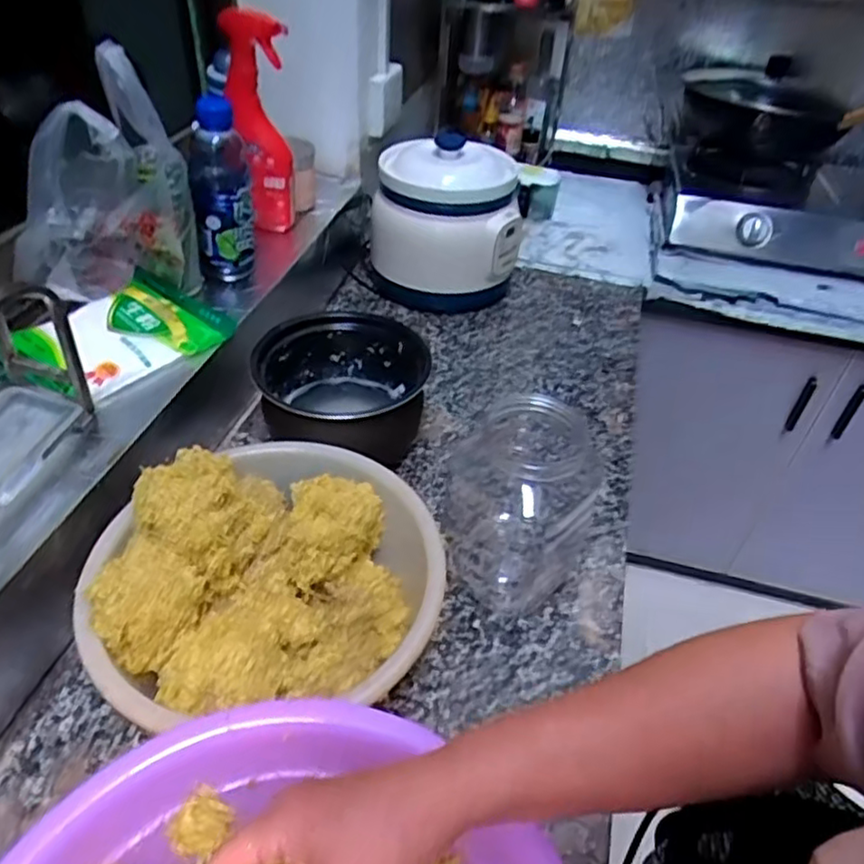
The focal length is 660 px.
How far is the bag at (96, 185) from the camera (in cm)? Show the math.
Edges: (108, 39), (106, 297)
True span ≈ 27.4 cm
Span in the image = sqrt((108 - 106)^2 + (297 - 39)^2) = 258 px
Distance from the camera = focal length * true span / span in the image = 660 * 27.4 / 258 = 70.1 cm
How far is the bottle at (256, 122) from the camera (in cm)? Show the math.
Edges: (250, 8), (275, 232)
True span ≈ 29.7 cm
Span in the image = sqrt((275 - 250)^2 + (232 - 8)^2) = 225 px
Distance from the camera = focal length * true span / span in the image = 660 * 29.7 / 225 = 87.1 cm
